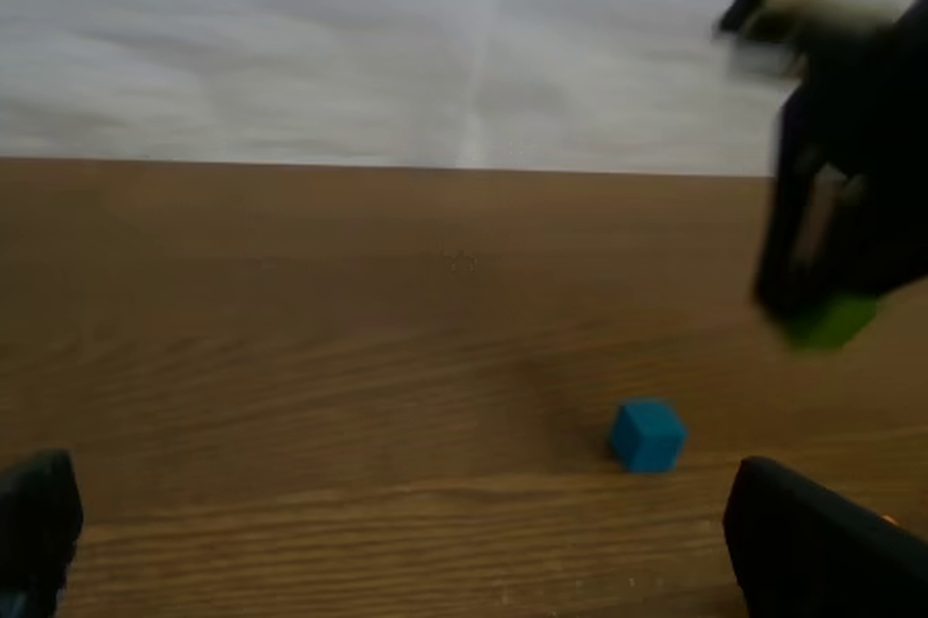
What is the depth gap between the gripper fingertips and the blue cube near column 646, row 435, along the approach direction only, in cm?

20.2 cm.

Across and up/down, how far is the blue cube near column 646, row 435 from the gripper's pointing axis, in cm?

Right by 11.5 cm / down by 16.5 cm.

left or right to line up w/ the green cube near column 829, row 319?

Right.

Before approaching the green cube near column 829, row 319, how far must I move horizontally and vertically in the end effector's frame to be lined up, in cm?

Right by 15.4 cm / down by 6.2 cm.

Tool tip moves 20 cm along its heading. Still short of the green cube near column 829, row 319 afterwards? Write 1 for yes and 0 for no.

0

